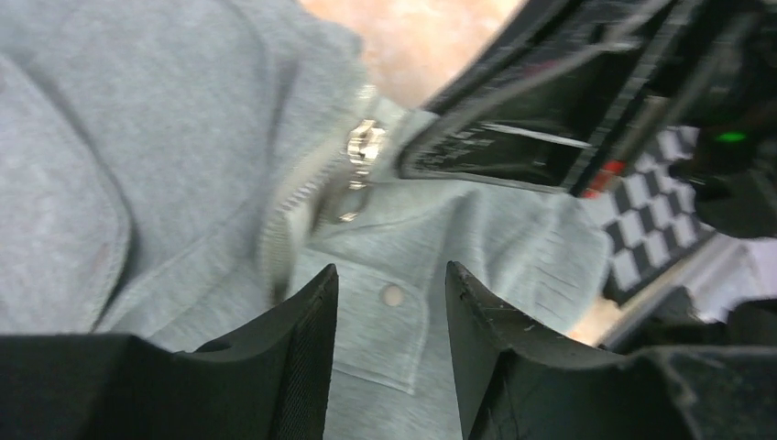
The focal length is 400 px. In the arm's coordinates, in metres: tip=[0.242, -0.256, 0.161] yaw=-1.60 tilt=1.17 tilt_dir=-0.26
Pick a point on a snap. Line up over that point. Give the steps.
Snap: pixel (392, 295)
Going straight down, the gripper lands at: (300, 290)
Error right in the picture: about 0.065 m
Error up in the picture: about -0.001 m
Picture right, in the arm's axes = (cos(yaw), sin(yaw)) = (cos(-1.60), sin(-1.60)) = (-0.029, -1.000)
Picture up, in the arm's axes = (-sin(yaw), cos(yaw)) = (1.000, -0.029)
Move = error right * picture right + error up * picture up = 0.065 * (-0.029, -1.000) + (-0.001) * (1.000, -0.029) = (-0.003, -0.065) m
Goal = tip + move = (0.242, -0.256) + (-0.003, -0.065) = (0.239, -0.321) m
Distance to move = sqrt((-0.003)^2 + (-0.065)^2) = 0.065 m
Lined up to begin with (within 0.02 m)? 0.065 >= 0.02, so no
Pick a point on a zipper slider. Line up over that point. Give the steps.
Zipper slider: pixel (364, 145)
Going straight down, the gripper lands at: (300, 290)
Error right in the picture: about -0.022 m (as if seen from straight overhead; perspective puts the point's pixel right of the landing spot)
Error up in the picture: about 0.038 m
Picture right, in the arm's axes = (cos(yaw), sin(yaw)) = (cos(-1.60), sin(-1.60)) = (-0.029, -1.000)
Picture up, in the arm's axes = (-sin(yaw), cos(yaw)) = (1.000, -0.029)
Move = error right * picture right + error up * picture up = -0.022 * (-0.029, -1.000) + 0.038 * (1.000, -0.029) = (0.039, 0.021) m
Goal = tip + move = (0.242, -0.256) + (0.039, 0.021) = (0.281, -0.235) m
Distance to move = sqrt(0.039^2 + 0.021^2) = 0.044 m
Lined up to begin with (within 0.02 m)? 0.044 >= 0.02, so no
